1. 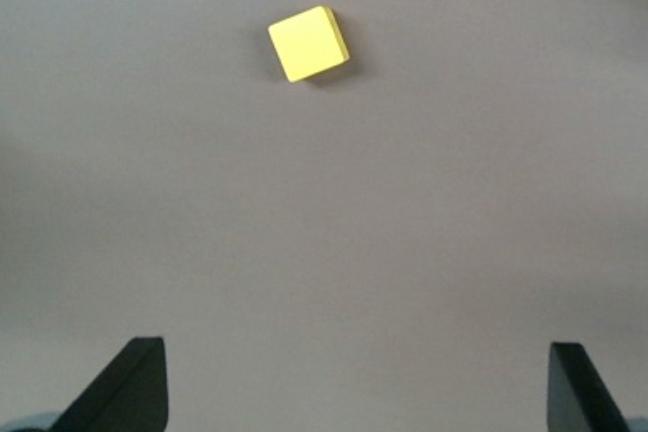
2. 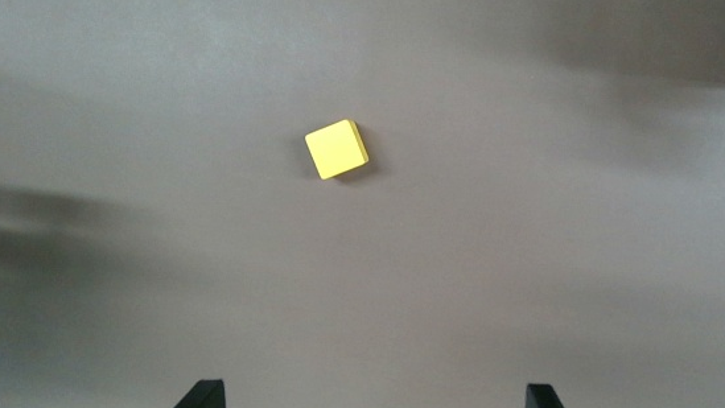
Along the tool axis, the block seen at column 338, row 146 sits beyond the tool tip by 0.38 meters.
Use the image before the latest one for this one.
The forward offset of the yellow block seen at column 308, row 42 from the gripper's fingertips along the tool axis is 0.38 meters.
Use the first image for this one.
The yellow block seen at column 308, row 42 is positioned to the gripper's left.
